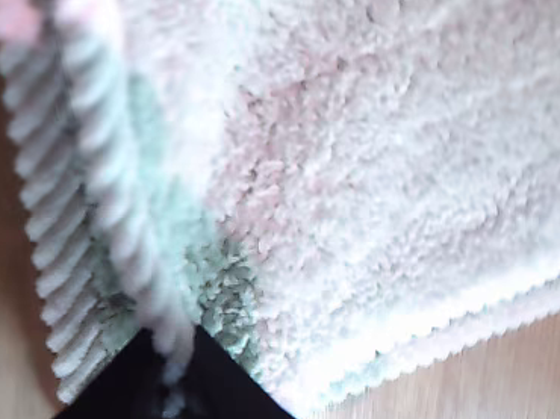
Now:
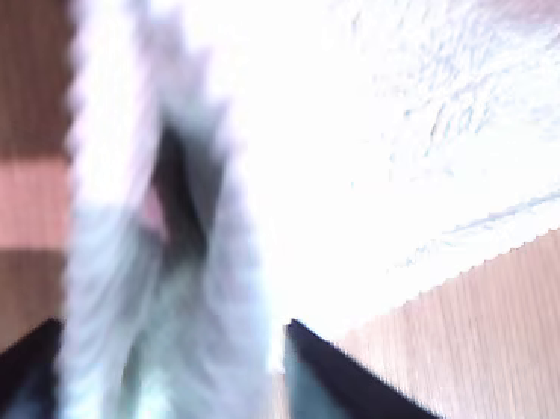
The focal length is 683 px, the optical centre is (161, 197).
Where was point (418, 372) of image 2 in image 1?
[452, 400]
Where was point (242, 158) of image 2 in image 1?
moved
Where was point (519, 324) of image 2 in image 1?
[557, 349]
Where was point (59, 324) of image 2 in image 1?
on the gripper
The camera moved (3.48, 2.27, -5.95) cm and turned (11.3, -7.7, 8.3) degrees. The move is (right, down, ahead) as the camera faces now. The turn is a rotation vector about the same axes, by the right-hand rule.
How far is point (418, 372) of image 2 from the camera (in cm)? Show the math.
Same point in image 1: (452, 400)
Lens distortion: small
Corrected for the turn = (452, 400) rotated by (-11.3, 7.7, -8.3) degrees = (640, 520)
Shift in x = 640 - 418 = 222 px
Pixels from centre = 640 - 161 = 479 px
Depth = (focal length * move right - pixels from centre * move ahead) / shift = (683 * 3.48 - 479 * (-5.95)) / 222 = (2376.84 - (-2850.05)) / 222 = 5226.89 / 222 = 23.5 cm
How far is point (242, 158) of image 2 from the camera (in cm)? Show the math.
Same point in image 1: it moved, so can't triangulate
Depth by eye: about 8.7 cm
